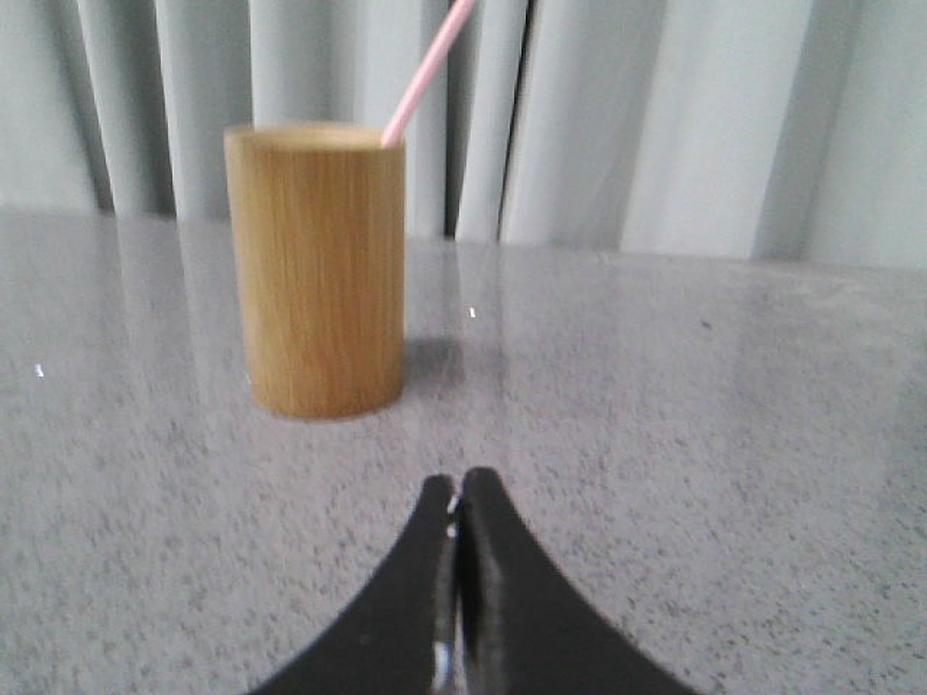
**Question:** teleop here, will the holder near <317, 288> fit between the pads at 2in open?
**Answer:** no

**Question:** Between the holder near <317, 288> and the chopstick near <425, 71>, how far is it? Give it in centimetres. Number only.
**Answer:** 11.4

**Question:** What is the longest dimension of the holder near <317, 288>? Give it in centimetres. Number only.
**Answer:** 15.0

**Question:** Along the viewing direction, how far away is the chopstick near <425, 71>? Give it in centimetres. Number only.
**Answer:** 33.5

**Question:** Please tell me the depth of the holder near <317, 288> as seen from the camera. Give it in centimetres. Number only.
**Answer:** 32.0

